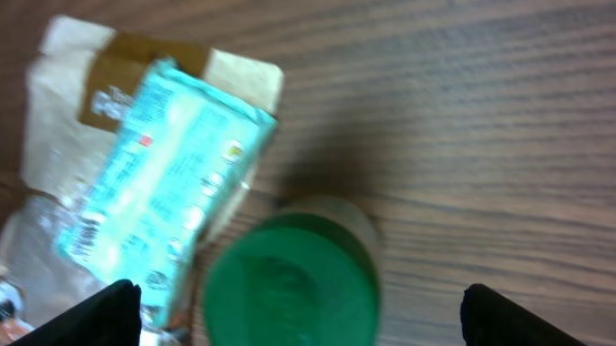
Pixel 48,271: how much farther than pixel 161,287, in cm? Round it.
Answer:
Subtracting the depth of pixel 161,287 from that of pixel 48,271 gives 3 centimetres.
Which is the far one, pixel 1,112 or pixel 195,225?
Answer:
Of pixel 1,112 and pixel 195,225, the one sitting further away is pixel 1,112.
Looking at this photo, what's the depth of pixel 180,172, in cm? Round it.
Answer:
The distance from the camera to pixel 180,172 comes out to 18 centimetres.
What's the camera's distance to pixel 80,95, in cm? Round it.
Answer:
Pixel 80,95 appears at a camera distance of 21 centimetres.
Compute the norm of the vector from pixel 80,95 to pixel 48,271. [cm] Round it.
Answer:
The distance from pixel 80,95 to pixel 48,271 is 10 centimetres.
